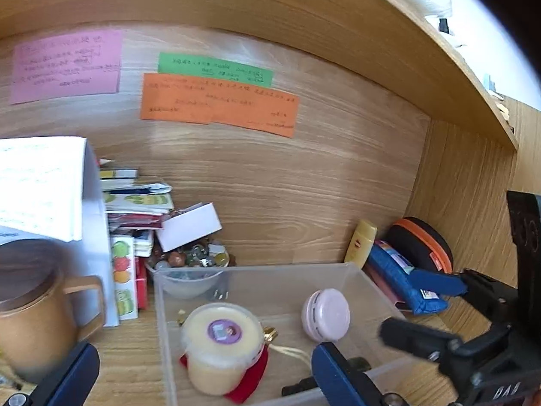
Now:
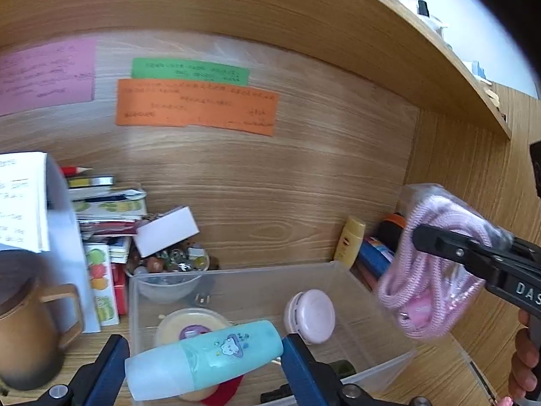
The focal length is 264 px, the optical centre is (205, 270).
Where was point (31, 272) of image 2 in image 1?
[54, 262]
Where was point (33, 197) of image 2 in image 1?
[67, 183]
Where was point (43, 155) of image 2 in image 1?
[83, 140]
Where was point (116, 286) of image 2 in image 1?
[138, 280]
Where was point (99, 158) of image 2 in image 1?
[122, 151]
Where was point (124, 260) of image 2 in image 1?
[148, 254]
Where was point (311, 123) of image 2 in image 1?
[328, 127]
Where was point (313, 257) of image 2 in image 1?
[325, 258]
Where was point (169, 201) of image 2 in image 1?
[190, 197]
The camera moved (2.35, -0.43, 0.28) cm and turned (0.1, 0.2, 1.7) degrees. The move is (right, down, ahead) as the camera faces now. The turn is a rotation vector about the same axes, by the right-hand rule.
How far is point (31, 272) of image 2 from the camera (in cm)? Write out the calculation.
Same point in image 1: (54, 262)
Lens distortion: too large to triangulate
Depth by eye ~ 18.5 cm
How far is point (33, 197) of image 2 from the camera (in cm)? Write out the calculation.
Same point in image 1: (67, 183)
Lens distortion: too large to triangulate
Depth by eye ~ 13.9 cm
